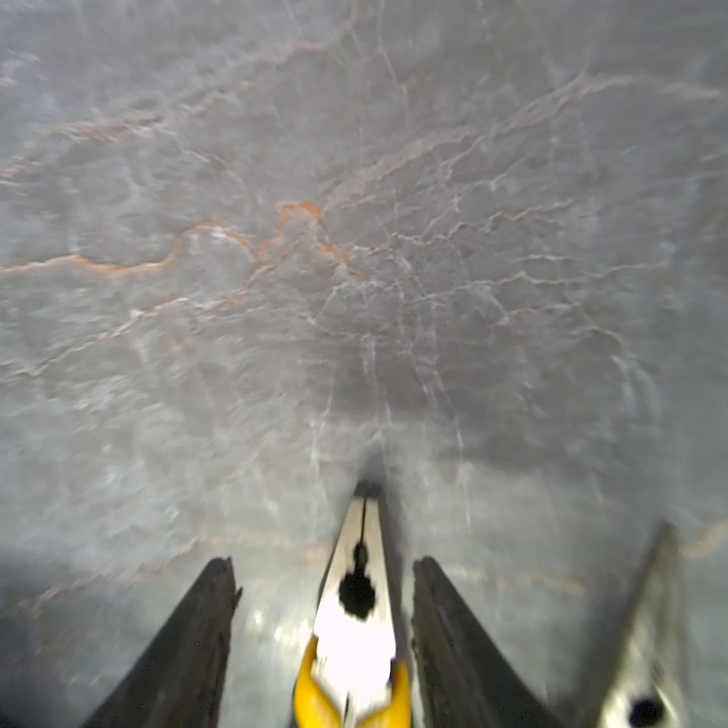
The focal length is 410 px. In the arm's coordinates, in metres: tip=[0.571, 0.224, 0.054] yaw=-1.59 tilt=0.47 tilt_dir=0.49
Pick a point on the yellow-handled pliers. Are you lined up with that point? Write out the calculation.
Yellow-handled pliers: at (352, 691)
Going straight down, the gripper lands at: (341, 531)
Gap right in the image ≈ 0.005 m
Gap up in the image ≈ -0.040 m
Image right, in the arm's axes = (cos(yaw), sin(yaw)) = (cos(-1.59), sin(-1.59)) = (-0.019, -1.000)
Image up, in the arm's axes = (-sin(yaw), cos(yaw)) = (1.000, -0.019)
Move = gap right * image right + gap up * image up = 0.005 * (-0.019, -1.000) + (-0.040) * (1.000, -0.019) = (-0.040, -0.004) m
New position = tip + move = (0.571, 0.224) + (-0.040, -0.004) = (0.531, 0.220) m
Length of the move = sqrt((-0.040)^2 + (-0.004)^2) = 0.040 m
Lined up (within 0.02 m)? 0.040 >= 0.02, so no
